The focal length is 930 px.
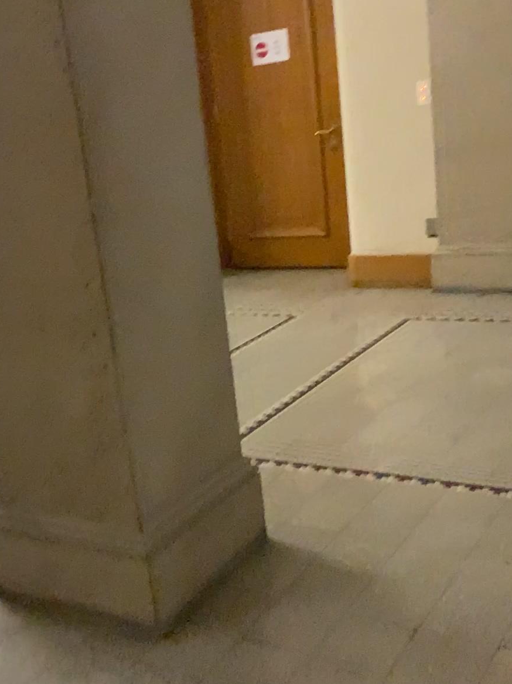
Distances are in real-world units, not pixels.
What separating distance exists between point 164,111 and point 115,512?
1.06 m

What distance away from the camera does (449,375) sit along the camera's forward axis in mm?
4232

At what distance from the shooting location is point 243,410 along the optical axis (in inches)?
162

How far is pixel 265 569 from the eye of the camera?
2.75m

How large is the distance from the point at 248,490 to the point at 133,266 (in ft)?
2.78

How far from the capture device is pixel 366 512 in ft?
9.99

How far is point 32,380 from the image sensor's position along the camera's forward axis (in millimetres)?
2509

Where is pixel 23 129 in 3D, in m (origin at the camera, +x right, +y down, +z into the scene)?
(-0.57, -0.52, 2.27)

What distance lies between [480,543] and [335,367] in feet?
6.02

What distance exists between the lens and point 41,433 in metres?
2.55

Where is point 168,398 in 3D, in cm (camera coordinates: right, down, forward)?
(-24, 15, 252)

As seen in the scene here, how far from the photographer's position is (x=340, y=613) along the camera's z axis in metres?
2.48

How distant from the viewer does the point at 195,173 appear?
2581mm

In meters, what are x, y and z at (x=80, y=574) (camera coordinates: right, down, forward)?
(-0.49, 0.65, 2.59)

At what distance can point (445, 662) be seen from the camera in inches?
88.0
